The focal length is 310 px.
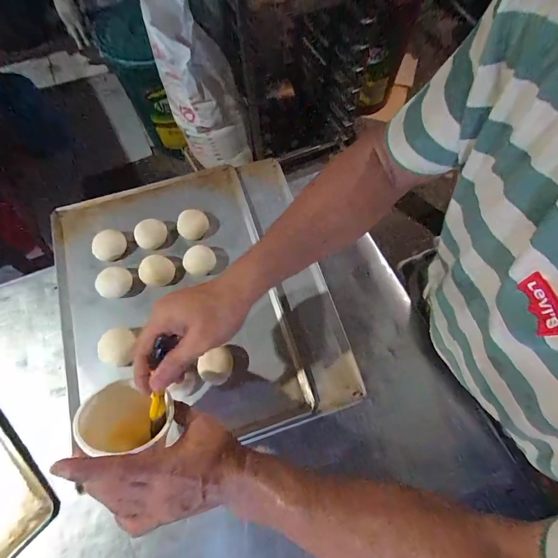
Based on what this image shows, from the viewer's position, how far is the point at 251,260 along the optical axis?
1.146ft

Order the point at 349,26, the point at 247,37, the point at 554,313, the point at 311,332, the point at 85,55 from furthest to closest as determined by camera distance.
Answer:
1. the point at 85,55
2. the point at 349,26
3. the point at 247,37
4. the point at 311,332
5. the point at 554,313

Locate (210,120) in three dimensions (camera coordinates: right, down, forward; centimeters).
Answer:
(-25.9, -60.5, 120.0)

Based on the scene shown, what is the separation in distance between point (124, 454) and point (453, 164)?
0.410 metres

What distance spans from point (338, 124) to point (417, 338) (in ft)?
4.436

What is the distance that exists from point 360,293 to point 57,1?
91.61 inches

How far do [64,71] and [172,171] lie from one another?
1162mm

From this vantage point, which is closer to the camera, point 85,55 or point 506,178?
point 506,178

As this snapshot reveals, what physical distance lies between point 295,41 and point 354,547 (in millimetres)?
1408

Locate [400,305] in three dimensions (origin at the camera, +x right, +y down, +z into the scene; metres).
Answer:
(0.194, 0.042, 0.502)

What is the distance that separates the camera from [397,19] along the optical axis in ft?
3.940

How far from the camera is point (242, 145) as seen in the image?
4.740 ft

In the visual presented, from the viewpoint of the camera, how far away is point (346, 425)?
441 millimetres

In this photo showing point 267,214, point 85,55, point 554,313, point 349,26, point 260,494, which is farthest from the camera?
point 85,55

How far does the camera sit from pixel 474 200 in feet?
0.927

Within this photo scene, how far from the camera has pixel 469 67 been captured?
9.75 inches

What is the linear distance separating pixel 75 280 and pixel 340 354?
16.95 inches

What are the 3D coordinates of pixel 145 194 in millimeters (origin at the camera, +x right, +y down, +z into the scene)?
(-241, -154, 570)

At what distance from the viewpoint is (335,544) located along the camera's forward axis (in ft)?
0.899

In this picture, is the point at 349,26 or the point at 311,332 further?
the point at 349,26

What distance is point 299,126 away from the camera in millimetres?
1519

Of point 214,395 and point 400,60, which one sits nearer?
point 214,395

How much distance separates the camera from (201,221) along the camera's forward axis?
0.534 m
